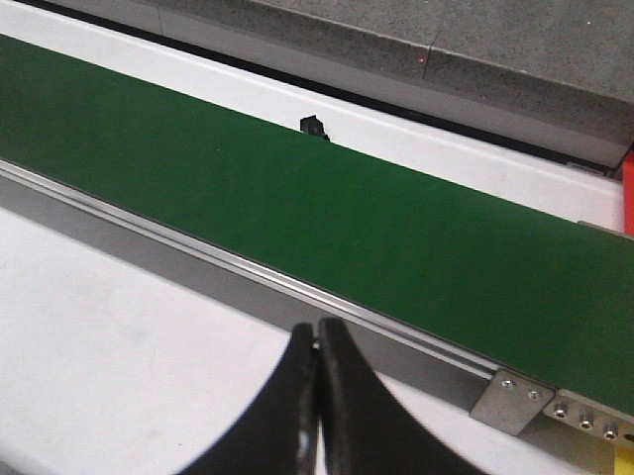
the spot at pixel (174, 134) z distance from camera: 42.7cm
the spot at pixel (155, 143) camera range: 41.6cm
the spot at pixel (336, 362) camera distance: 9.1cm
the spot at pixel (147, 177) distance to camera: 38.5cm
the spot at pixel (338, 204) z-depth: 37.8cm
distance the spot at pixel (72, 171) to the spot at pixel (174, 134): 8.8cm
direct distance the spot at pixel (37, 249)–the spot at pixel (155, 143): 13.5cm
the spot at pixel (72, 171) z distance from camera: 38.6cm
